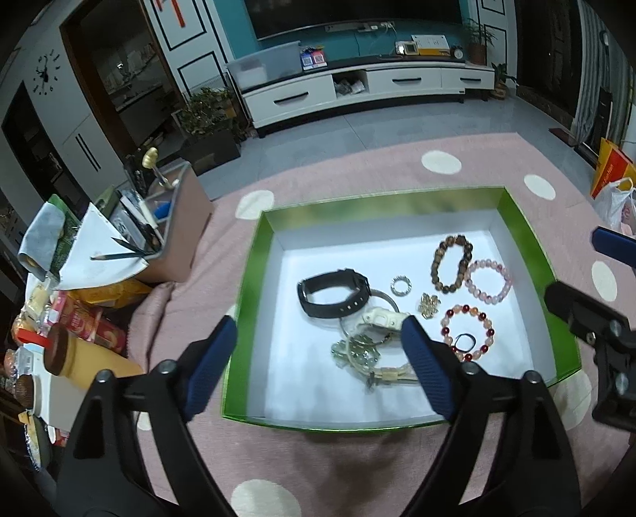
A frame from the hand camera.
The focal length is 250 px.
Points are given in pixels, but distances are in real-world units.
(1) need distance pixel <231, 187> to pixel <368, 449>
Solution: 137 centimeters.
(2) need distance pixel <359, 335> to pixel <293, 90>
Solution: 163 centimeters.
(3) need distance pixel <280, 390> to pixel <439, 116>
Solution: 186 centimeters.
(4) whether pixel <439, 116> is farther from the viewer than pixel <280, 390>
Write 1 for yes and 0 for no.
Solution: 1
